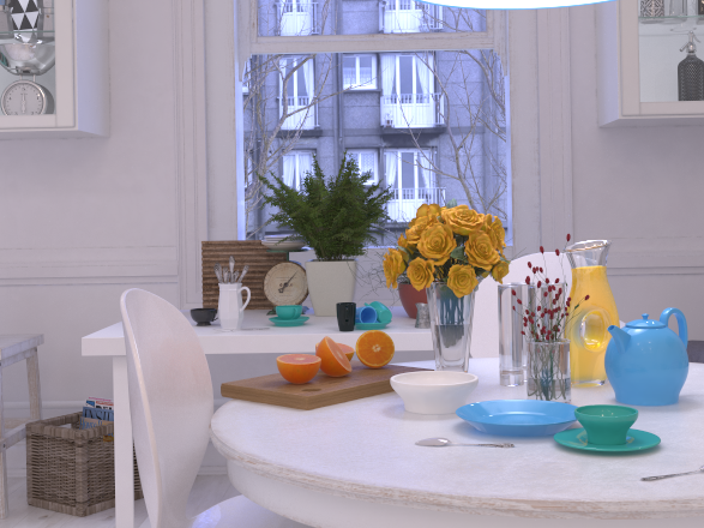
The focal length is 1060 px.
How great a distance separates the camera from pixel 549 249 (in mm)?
3883

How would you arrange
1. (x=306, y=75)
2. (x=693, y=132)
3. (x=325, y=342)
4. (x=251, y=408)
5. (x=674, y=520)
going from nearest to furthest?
(x=674, y=520) < (x=251, y=408) < (x=325, y=342) < (x=693, y=132) < (x=306, y=75)

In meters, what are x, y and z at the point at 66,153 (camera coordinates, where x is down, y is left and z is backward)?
(-0.41, 1.06, -3.95)

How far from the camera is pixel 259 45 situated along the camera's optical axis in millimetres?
4028

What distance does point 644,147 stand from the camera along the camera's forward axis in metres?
3.84

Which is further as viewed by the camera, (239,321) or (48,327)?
(48,327)

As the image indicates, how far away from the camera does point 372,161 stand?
7.23m

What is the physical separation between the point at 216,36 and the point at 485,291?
5.71ft

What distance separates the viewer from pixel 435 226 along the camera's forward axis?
1.97 metres

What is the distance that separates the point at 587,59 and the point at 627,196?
0.52 metres

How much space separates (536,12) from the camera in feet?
12.7

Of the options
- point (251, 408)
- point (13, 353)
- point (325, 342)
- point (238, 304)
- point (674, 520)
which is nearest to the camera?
point (674, 520)

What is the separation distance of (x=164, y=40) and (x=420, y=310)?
62.6 inches

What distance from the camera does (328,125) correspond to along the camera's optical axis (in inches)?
285

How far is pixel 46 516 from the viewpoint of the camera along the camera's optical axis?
3454 mm

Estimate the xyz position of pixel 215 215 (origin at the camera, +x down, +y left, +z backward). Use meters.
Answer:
(-0.18, 0.51, -3.98)

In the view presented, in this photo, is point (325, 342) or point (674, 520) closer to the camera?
point (674, 520)

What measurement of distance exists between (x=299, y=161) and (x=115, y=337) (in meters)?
4.41

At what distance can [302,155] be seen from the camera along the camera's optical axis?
725 cm

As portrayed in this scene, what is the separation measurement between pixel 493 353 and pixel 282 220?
3.07 feet

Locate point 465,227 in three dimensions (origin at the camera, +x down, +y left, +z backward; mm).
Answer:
(-67, -206, -1921)

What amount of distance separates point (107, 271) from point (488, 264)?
7.61 feet

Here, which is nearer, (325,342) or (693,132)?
(325,342)
